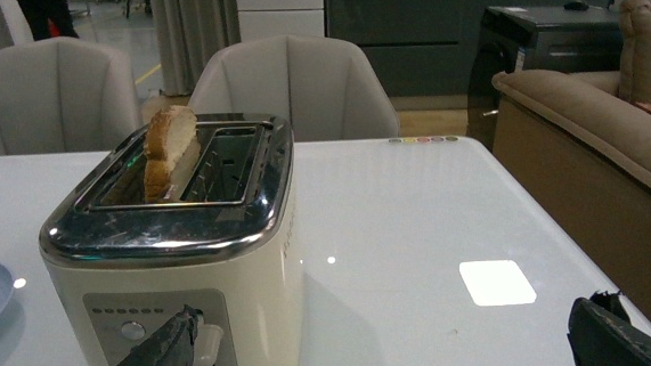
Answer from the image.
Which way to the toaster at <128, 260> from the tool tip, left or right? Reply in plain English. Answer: Horizontally, the toaster at <128, 260> is offset from the gripper to the left.
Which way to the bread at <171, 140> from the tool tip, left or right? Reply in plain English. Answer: Horizontally, the bread at <171, 140> is offset from the gripper to the left.
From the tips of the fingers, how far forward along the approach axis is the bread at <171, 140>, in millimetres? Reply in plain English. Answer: Only counting the approach direction, the bread at <171, 140> is forward of the fingertip plane by 242 mm.
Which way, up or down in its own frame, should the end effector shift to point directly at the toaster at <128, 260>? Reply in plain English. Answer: For pointing at the toaster at <128, 260>, the required vertical shift in gripper coordinates is down.
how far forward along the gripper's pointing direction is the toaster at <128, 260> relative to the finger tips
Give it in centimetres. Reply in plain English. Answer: Along the tool axis, the toaster at <128, 260> sits beyond the tool tip by 12.9 cm.
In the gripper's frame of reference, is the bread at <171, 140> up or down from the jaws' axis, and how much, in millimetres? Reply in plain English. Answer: In the gripper's frame, the vertical correction needed to align with the bread at <171, 140> is 53 mm down.
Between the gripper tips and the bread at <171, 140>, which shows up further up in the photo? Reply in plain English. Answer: In the photo, the bread at <171, 140> appears further up.
